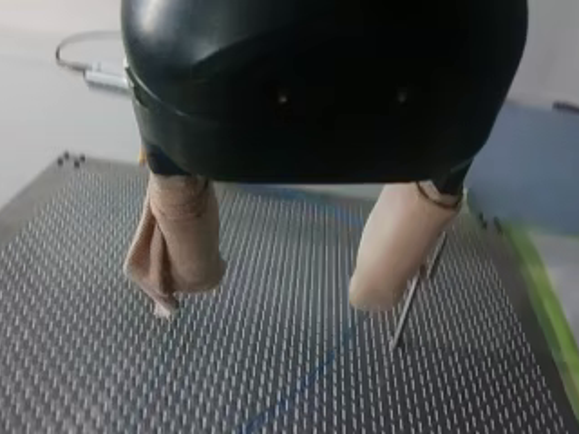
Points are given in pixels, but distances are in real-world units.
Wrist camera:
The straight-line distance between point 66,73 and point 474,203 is 104 cm.
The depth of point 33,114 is 146 cm.
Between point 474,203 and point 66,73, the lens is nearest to point 474,203.
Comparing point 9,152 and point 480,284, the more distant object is point 9,152.
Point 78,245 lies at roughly 77 cm from the camera.
